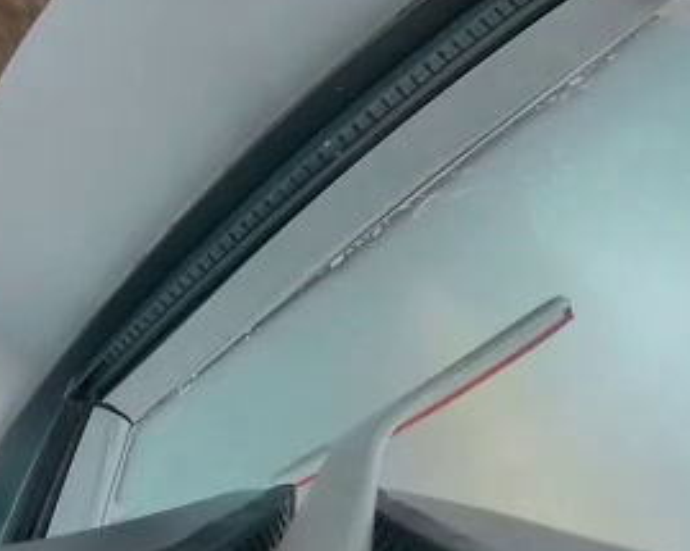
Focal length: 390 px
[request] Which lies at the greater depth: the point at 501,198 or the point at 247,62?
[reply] the point at 247,62
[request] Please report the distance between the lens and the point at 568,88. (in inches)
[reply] about 11.1 in
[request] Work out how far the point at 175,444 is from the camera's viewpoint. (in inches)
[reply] about 13.0 in
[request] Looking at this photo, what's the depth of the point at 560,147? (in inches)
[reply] about 9.7 in
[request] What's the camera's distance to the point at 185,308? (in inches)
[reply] about 14.3 in
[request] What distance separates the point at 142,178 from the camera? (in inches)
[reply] about 14.9 in
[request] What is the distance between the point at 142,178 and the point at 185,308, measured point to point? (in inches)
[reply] about 5.9 in
